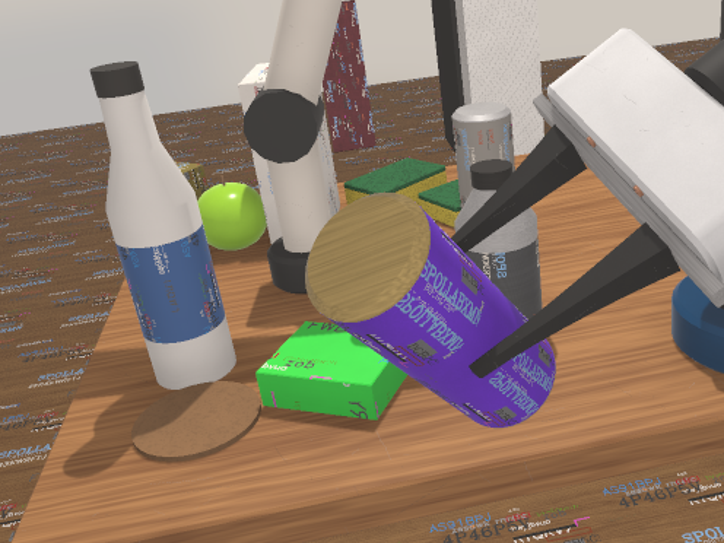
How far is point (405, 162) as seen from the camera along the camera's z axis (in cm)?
93.7

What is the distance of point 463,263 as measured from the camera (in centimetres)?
30.4

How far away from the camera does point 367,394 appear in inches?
20.95

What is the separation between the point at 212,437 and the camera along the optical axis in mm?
546

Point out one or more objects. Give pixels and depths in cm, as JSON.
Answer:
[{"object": "box", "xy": [329, 374], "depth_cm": 54.7}, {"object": "sponge", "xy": [397, 180], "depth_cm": 88.4}, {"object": "can", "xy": [425, 308], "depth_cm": 28.7}, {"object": "coaster", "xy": [196, 421], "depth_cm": 56.7}]

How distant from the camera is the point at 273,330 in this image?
677mm

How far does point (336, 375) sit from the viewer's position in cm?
54.4

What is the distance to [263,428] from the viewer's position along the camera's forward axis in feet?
1.814

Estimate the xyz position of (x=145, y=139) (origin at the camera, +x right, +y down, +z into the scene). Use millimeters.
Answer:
(-142, -87, 553)

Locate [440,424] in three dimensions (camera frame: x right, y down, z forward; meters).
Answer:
(0.051, 0.100, 0.525)

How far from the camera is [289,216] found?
0.714 meters
